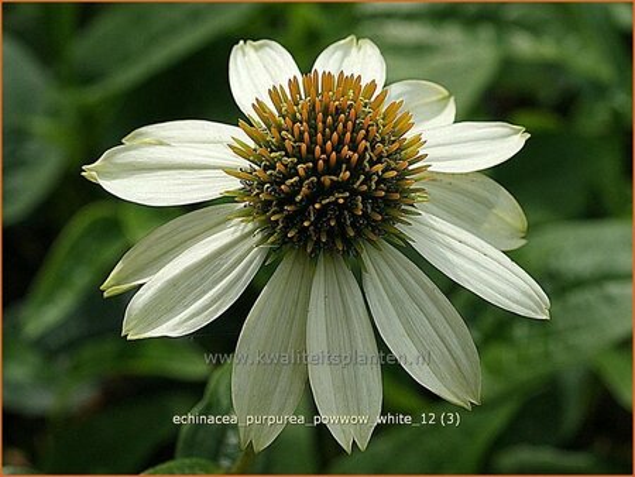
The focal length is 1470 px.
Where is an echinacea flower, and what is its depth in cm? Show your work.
Position in the image: (321, 227)
Edge pixels: (83, 172), (545, 295)
Size in pixels = sqrt((545 - 83)^2 + (295 - 172)^2) = 478 px
Actual size ≈ 8.1 cm
Depth = focal length * actual size / size in pixels = 1470 * 8.1 / 478 = 24.9 cm
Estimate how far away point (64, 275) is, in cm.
33.9
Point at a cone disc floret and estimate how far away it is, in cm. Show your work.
Position in the image: (328, 164)
Edge pixels: (227, 172), (424, 155)
Size in pixels = sqrt((424 - 227)^2 + (172 - 155)^2) = 198 px
Actual size ≈ 3.4 cm
Depth = focal length * actual size / size in pixels = 1470 * 3.4 / 198 = 25.2 cm
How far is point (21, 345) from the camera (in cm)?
36.0
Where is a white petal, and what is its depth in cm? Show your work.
Position in the image: (273, 352)
Edge pixels: (254, 449), (295, 251)
Size in pixels = sqrt((295 - 254)^2 + (449 - 251)^2) = 202 px
Actual size ≈ 3.3 cm
Depth = focal length * actual size / size in pixels = 1470 * 3.3 / 202 = 24.0 cm
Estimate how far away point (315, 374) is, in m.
0.234
